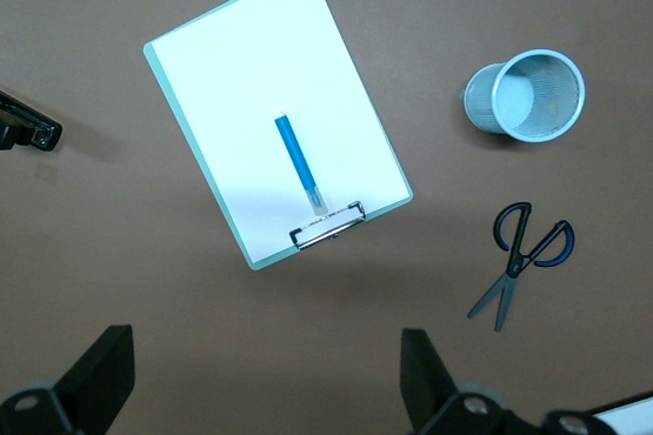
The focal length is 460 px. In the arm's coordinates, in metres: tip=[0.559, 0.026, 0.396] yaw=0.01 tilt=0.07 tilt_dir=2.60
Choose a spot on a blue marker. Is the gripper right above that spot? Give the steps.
Blue marker: at (284, 126)
Where the gripper would land: (308, 197)
Offset right in the image ≈ -0.027 m
Offset up in the image ≈ 0.087 m
Image right, in the arm's axes = (cos(yaw), sin(yaw)) = (cos(0.01), sin(0.01)) = (1.000, 0.010)
Image up, in the arm's axes = (-sin(yaw), cos(yaw)) = (-0.010, 1.000)
Move = offset right × image right + offset up × image up = -0.027 × (1.000, 0.010) + 0.087 × (-0.010, 1.000) = (-0.028, 0.087) m
Goal = tip + move = (0.559, 0.026) + (-0.028, 0.087) = (0.531, 0.113) m
Length of the move = √((-0.028)² + 0.087²) = 0.091 m
Lined up (within 0.02 m)? 0.091 ≥ 0.02, so no
